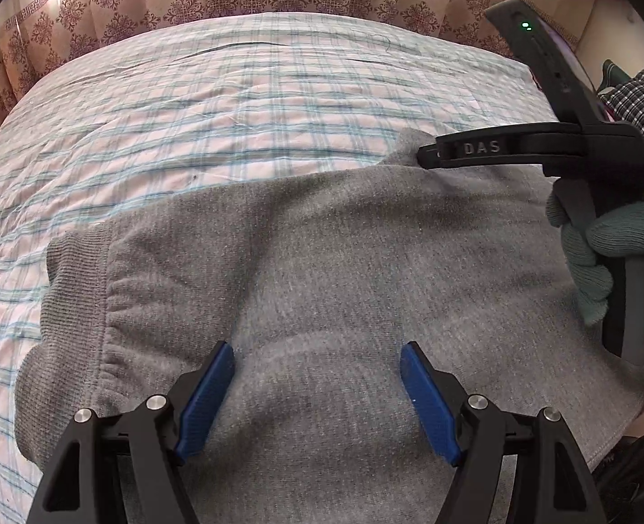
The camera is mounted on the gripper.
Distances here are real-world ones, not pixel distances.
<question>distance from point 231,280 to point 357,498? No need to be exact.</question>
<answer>Roughly 12 cm.</answer>
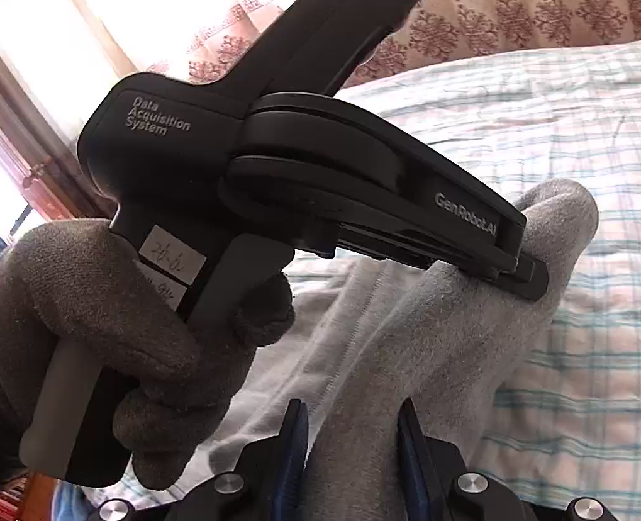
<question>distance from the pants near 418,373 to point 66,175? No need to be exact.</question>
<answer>Roughly 191 cm.</answer>
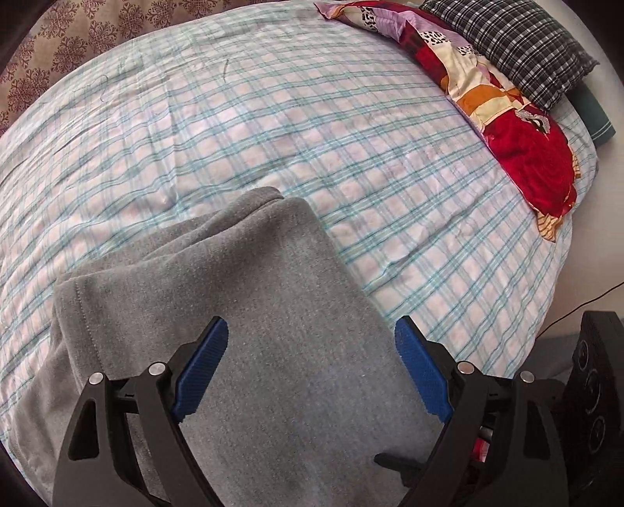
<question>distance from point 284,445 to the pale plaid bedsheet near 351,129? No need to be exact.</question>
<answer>Roughly 29 cm.</answer>
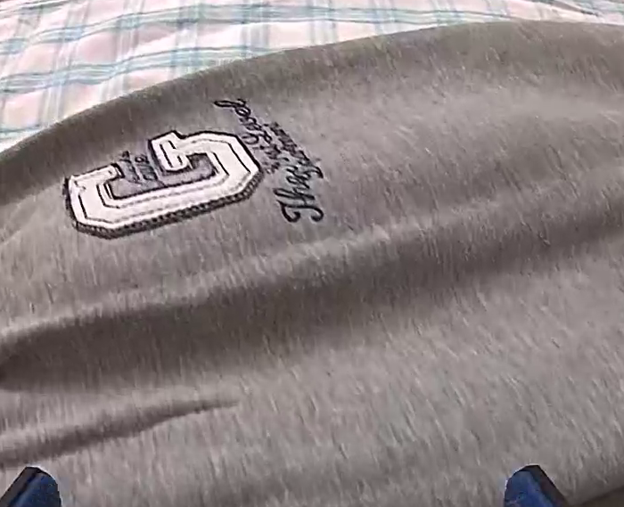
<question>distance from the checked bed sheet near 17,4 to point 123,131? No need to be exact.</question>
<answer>Roughly 17 cm.</answer>
